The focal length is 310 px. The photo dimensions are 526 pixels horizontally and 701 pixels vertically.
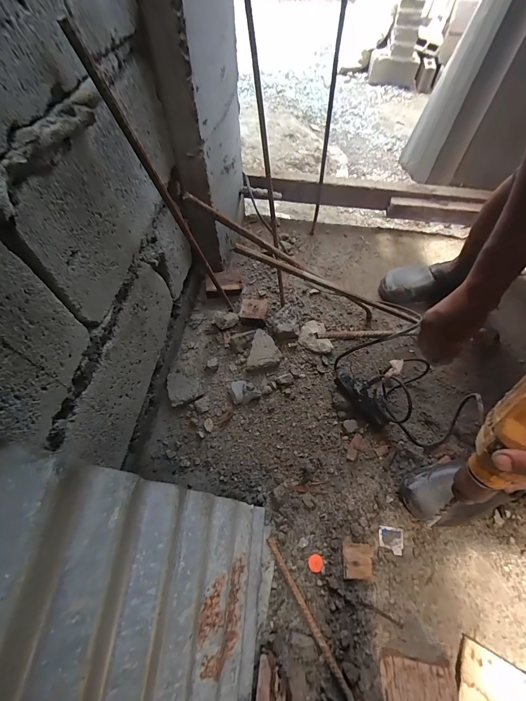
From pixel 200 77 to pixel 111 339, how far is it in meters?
0.488

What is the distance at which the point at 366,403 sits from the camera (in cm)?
68.6

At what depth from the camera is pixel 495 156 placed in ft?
3.214

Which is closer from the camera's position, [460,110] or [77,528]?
[77,528]

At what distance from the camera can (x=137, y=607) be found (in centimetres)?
25.0

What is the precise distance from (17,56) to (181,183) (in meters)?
0.395

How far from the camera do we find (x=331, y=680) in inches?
19.65

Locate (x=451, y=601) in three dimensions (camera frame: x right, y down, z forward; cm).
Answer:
(34.1, 45.3, 55.7)

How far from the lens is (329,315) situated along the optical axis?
0.865 metres

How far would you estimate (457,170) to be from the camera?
101.4 centimetres

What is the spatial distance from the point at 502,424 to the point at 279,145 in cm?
221.7

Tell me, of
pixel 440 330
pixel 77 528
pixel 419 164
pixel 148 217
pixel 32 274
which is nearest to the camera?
pixel 77 528

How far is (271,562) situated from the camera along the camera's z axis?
22.80 inches

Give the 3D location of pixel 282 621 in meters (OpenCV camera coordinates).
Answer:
(0.032, 0.455, 0.516)

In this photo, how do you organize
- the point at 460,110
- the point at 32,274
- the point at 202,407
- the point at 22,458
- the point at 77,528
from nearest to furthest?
the point at 22,458, the point at 77,528, the point at 32,274, the point at 202,407, the point at 460,110

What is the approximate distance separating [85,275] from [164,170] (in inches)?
12.35

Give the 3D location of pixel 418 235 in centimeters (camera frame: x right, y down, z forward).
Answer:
(52.1, -38.5, 103.2)

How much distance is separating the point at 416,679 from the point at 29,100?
0.605 metres

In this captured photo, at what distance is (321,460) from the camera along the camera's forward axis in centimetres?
66.6

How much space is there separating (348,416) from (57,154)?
0.661 metres

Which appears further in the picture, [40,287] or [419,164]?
[419,164]

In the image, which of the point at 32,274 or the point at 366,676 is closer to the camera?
the point at 32,274

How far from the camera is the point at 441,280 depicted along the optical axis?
83.8 centimetres
